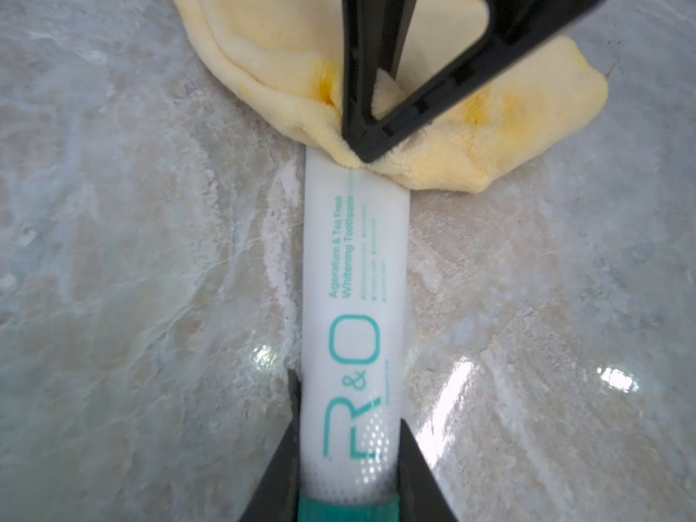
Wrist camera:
depth at the spot at [356, 195] ... 0.11 m.
line length the folded yellow cloth @ [478, 131] to the spot at [110, 135] ... 0.16 m.
estimated depth of the spot at [307, 60] ... 0.12 m.
camera-to-spot at [526, 309] distance ... 0.12 m.
